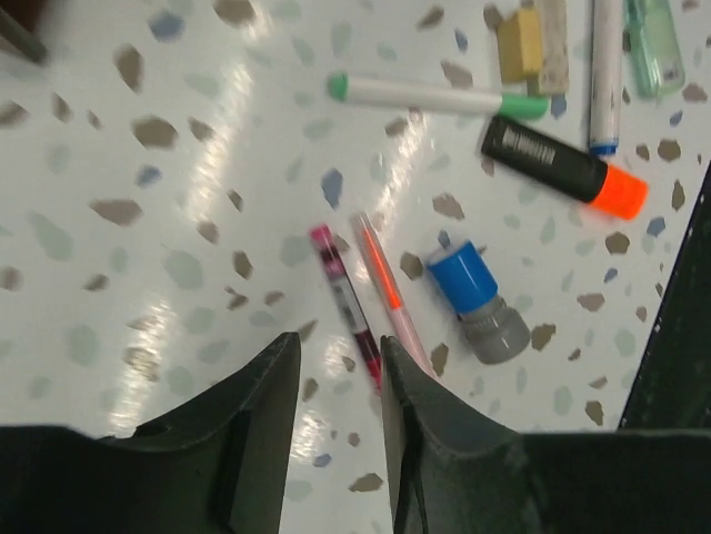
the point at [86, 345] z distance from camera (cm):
20.5
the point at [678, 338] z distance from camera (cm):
29.1
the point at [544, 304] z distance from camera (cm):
26.6
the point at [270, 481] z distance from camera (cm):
9.7
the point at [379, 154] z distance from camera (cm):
23.2
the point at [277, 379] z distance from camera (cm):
10.2
